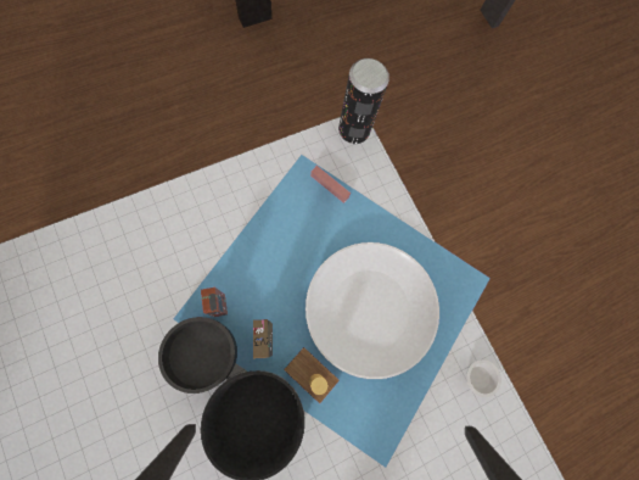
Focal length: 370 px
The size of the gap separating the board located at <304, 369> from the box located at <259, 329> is 2.4 centimeters.
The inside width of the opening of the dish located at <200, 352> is 8.6 centimeters.
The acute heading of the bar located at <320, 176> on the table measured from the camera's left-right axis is 40°.
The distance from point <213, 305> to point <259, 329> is 7.0 centimeters.
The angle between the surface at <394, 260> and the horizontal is 30°.
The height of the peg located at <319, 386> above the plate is 5.7 centimeters.
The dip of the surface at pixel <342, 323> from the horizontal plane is 1°.
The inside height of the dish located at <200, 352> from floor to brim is 2.6 centimeters.
